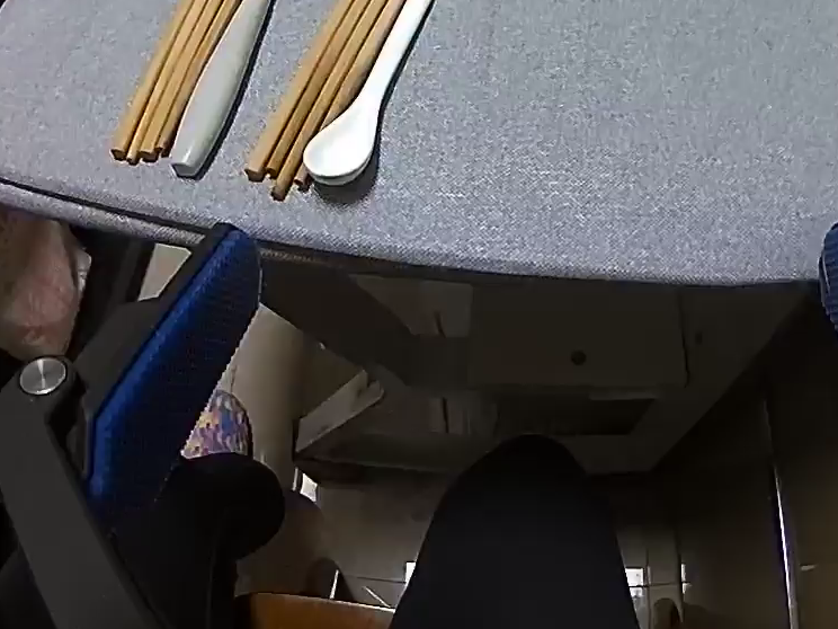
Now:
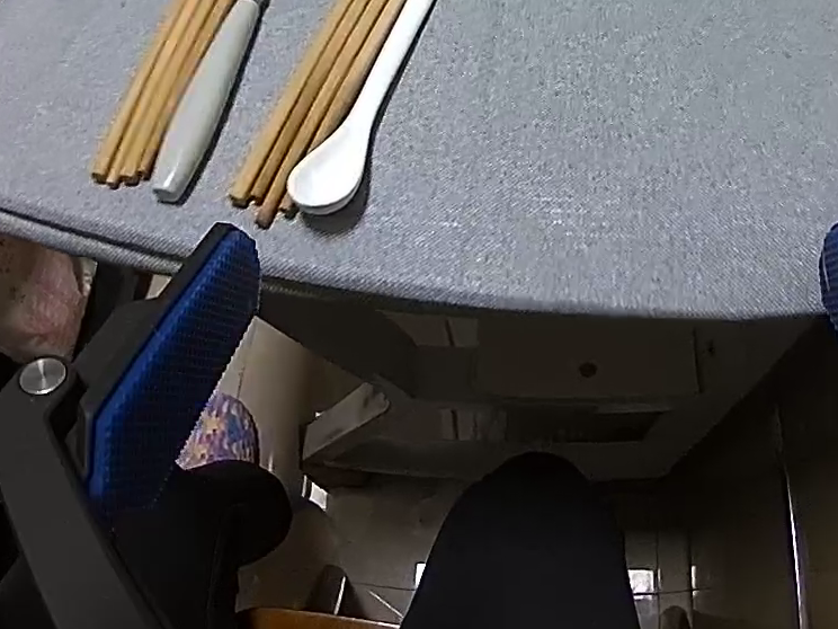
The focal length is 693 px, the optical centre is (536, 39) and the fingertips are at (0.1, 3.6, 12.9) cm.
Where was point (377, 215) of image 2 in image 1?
[386, 188]
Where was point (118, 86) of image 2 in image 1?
[134, 70]
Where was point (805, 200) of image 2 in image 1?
[786, 176]
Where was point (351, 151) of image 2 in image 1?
[361, 128]
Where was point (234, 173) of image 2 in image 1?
[249, 149]
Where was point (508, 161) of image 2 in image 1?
[508, 138]
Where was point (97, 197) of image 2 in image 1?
[116, 173]
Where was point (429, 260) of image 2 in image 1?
[435, 229]
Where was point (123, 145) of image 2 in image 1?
[141, 124]
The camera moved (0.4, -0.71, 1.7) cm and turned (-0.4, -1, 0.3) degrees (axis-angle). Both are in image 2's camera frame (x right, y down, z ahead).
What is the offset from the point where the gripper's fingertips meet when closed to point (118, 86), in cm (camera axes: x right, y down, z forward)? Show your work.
Same point in image 1: (134, 70)
Lens distortion: too large to triangulate
Depth by eye ~ 24.7 cm
Right of the camera ~ -17.2 cm
Down from the camera ~ 1.9 cm
From the fingertips = (right, down, depth) - fingertips = (-17.2, 1.9, 24.7) - (0.1, 3.6, 12.9) = (-17.3, -1.7, 11.8) cm
Between the fingers? no
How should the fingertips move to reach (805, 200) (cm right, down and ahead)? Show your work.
Same point in image 1: (786, 176)
Lens distortion: too large to triangulate
Depth by eye ~ 22.4 cm
Right of the camera ~ 9.4 cm
Down from the camera ~ 5.6 cm
From the fingertips = (right, down, depth) - fingertips = (9.4, 5.6, 22.4) - (0.1, 3.6, 12.9) = (9.3, 2.0, 9.5) cm
Between the fingers? no
